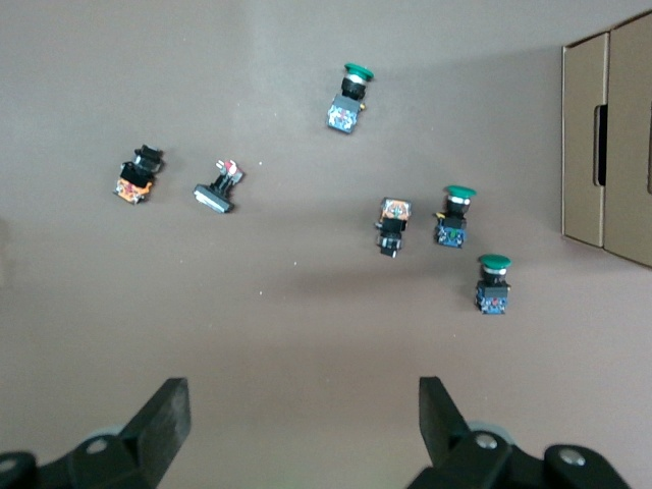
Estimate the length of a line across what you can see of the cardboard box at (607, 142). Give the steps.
Actual span ≈ 23.2 cm
Endpoints: (607, 31), (607, 250)
Span in pixels = 250 − 31 = 219 px
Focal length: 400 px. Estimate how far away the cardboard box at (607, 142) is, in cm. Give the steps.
Depth = focal length × actual span / span in pixels = 400 × 23.2 / 219 = 42.4 cm
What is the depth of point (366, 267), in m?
0.556
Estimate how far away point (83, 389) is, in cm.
61.8
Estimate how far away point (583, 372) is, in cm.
58.5
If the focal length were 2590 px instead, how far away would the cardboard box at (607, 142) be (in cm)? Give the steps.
Depth = focal length × actual span / span in pixels = 2590 × 23.2 / 219 = 274.4 cm
